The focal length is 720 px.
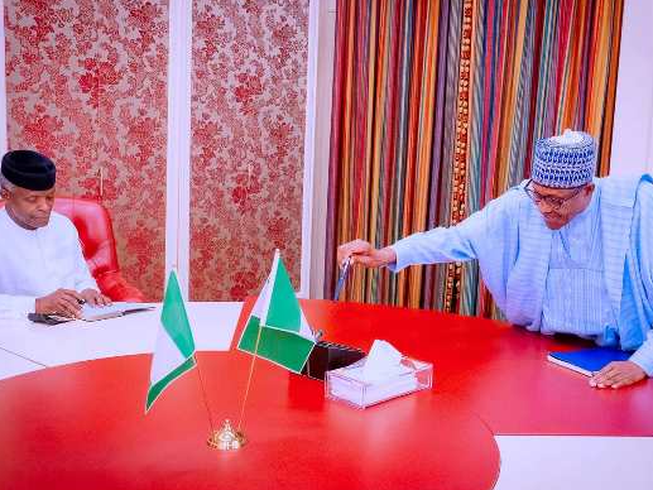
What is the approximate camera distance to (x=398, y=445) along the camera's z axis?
4.42ft

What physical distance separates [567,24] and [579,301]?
1918 mm

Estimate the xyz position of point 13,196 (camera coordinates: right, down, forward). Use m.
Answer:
(-1.14, -0.18, 2.63)

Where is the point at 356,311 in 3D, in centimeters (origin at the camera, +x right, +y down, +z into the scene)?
(10, 22, 240)

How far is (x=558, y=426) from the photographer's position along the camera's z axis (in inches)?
58.5

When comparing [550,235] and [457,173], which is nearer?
[550,235]

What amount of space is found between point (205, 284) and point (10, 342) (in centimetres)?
281

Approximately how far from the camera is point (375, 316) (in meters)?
2.35

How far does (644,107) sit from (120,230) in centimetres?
301

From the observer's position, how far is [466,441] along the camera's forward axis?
137 centimetres

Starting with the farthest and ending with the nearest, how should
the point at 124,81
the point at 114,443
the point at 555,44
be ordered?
1. the point at 124,81
2. the point at 555,44
3. the point at 114,443

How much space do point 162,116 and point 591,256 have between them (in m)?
3.07

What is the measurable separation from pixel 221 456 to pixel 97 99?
3.36 m

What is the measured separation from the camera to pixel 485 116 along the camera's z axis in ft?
13.0

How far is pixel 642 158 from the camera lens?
322 cm

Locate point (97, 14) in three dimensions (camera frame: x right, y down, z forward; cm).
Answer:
(-130, -132, 411)

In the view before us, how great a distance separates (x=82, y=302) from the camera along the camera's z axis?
92.1 inches

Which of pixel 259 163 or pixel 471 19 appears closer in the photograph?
pixel 471 19

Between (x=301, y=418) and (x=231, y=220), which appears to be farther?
(x=231, y=220)

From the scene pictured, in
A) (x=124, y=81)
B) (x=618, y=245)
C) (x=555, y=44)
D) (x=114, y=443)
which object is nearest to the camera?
(x=114, y=443)

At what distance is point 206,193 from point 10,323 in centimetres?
258

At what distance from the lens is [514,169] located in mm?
3808

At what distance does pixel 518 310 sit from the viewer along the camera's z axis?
7.23 feet
